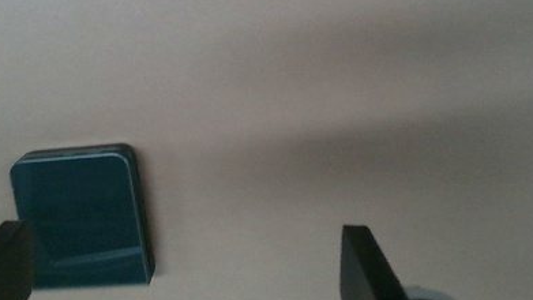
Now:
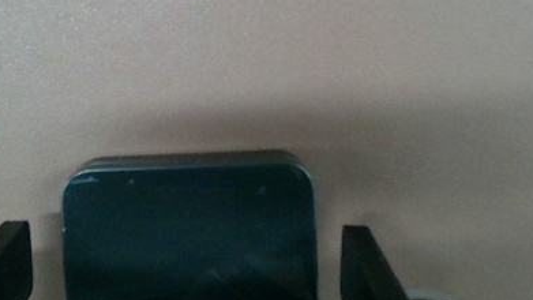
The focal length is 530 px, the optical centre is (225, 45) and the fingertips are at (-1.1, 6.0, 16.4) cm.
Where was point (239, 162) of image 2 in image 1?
[93, 155]
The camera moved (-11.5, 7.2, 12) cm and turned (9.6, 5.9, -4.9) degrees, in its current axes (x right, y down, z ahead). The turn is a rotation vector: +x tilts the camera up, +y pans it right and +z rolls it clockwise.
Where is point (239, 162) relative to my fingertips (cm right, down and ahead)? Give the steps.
In image 1: (93, 155)
Lens distortion: small
With the camera's turn undone = (93, 155) rotated by (-9.6, -5.9, 4.9) degrees = (11, 242)
Shift in x = 11 - 239 = -228 px
Pixels from centre = 11 - 225 = -214 px
Depth = (focal length * move right - pixels from centre * move ahead) / shift = (530 * (-11.5) - (-214) * 12) / (-228) = (-6095 - (-2568)) / (-228) = -3527 / (-228) = 15.5 cm
Right of the camera = (x - centre x) * depth / focal length = (239 - 225) * 15.5 / 530 = 0.4 cm
Down from the camera = (y - centre y) * depth / focal length = (162 - 45) * 15.5 / 530 = 3.4 cm
From the fingertips = (right, down, depth) - fingertips = (0.4, 3.4, 15.5) - (-1.1, 6.0, 16.4) = (1.5, -2.6, -0.9) cm
Between the fingers? no
